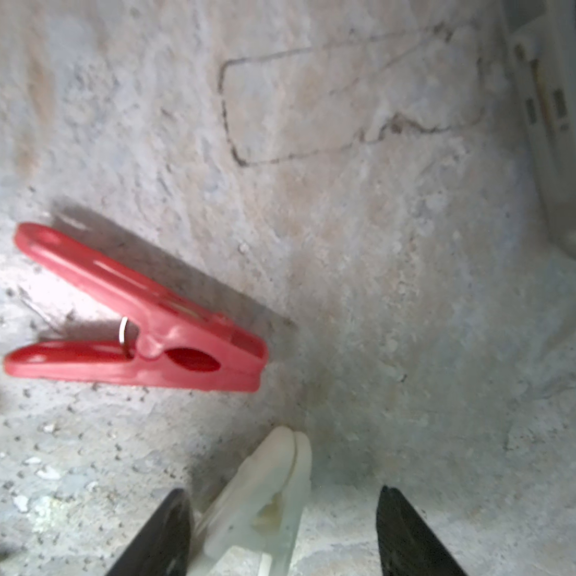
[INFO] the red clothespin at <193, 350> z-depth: 7.9 centimeters
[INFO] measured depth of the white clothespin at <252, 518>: 9.3 centimeters
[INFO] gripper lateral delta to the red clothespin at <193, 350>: left by 1.9 centimeters
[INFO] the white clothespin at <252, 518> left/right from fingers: left by 0.7 centimeters
